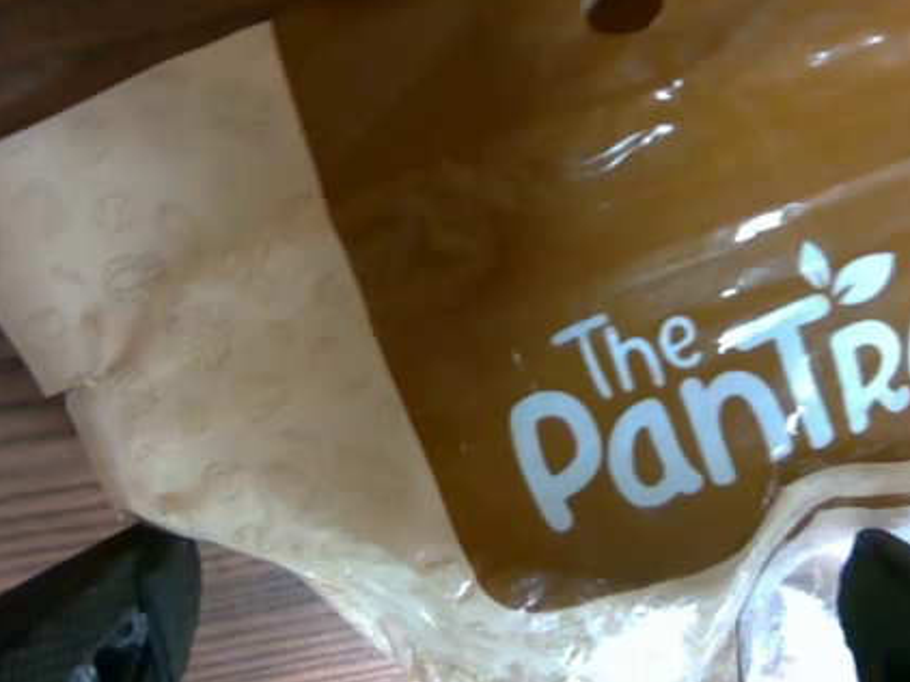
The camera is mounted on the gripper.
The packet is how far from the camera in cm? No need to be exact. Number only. 8
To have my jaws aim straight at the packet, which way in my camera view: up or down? up
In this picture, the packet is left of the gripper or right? right
